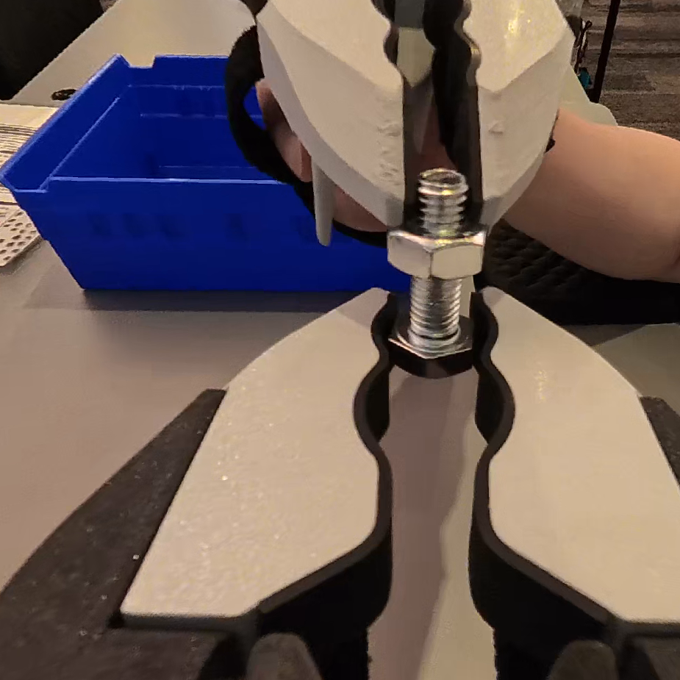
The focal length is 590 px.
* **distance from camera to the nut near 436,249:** 3.8 inches.
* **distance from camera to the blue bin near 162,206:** 16.2 inches.
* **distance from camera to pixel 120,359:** 17.1 inches.
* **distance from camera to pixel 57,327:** 18.3 inches.
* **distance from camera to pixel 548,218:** 13.4 inches.
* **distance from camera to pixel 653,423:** 3.3 inches.
